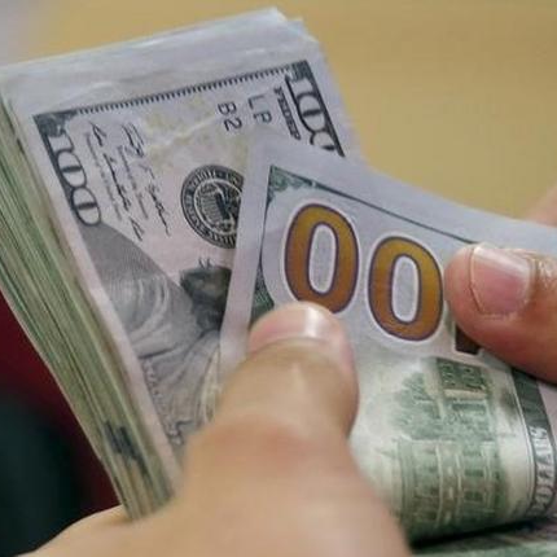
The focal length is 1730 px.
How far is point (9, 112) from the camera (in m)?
0.341
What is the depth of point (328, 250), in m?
0.367
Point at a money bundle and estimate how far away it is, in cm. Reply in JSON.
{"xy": [226, 244], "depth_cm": 35.8}
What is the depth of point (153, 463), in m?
0.337
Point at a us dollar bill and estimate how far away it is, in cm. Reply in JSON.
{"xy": [127, 213], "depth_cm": 34.9}
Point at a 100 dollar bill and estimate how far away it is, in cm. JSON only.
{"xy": [404, 338], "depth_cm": 37.1}
